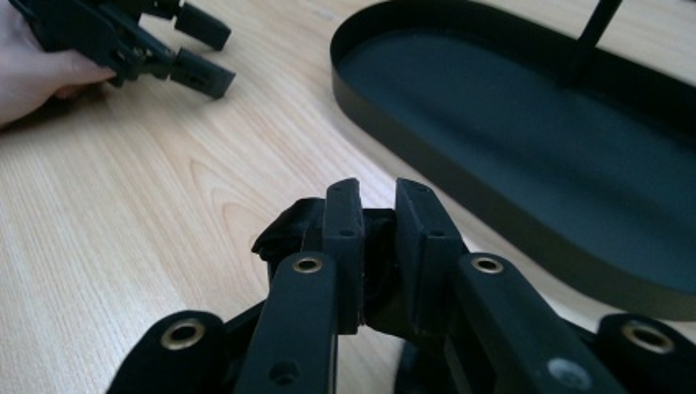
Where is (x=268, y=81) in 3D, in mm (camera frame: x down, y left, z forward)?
(-92, 63, 283)

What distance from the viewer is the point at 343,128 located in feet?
0.81

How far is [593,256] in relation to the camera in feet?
0.50

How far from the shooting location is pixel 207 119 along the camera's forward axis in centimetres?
25.7

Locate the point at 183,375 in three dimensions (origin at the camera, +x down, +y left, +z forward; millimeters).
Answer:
(25, 23, 50)

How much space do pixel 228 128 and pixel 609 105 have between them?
0.27 metres

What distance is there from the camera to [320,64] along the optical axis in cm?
29.3

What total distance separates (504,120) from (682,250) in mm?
120

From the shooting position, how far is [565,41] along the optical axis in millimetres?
252

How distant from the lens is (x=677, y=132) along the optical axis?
0.752ft

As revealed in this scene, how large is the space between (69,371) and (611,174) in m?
0.30

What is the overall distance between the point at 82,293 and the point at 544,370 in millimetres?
211

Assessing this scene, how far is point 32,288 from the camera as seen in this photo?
7.20 inches

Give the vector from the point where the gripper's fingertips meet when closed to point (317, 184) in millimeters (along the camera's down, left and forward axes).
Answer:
(-14, 27, 106)

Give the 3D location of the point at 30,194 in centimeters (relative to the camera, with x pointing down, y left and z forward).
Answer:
(-0.1, 19.6, 21.9)

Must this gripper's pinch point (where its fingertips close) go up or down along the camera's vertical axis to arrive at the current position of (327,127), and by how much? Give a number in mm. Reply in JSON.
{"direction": "up", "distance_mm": 55}

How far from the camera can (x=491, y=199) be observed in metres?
0.18

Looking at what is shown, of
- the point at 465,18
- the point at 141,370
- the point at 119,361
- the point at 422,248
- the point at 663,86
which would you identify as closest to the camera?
the point at 141,370

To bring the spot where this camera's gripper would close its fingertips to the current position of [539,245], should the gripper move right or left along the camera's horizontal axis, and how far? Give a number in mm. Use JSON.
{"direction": "right", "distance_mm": 85}

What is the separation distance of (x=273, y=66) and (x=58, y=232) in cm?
19.0

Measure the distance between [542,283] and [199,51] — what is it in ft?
1.02

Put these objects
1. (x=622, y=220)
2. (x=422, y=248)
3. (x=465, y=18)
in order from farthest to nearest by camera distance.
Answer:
(x=465, y=18), (x=622, y=220), (x=422, y=248)

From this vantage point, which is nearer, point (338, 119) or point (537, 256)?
point (537, 256)

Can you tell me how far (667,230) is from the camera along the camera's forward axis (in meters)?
0.19

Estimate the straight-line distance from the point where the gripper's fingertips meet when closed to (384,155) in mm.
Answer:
124

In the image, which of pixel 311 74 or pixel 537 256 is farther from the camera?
pixel 311 74

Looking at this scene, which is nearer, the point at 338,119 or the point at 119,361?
the point at 119,361
